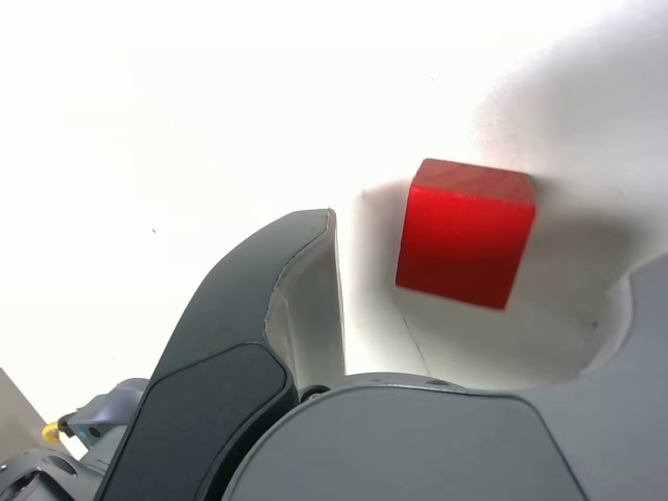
| the small matte red cube seen at (470,213) depth estimate | 13.0 centimeters. |
| the small matte red cube seen at (470,213) measured width | 3.8 centimeters. |
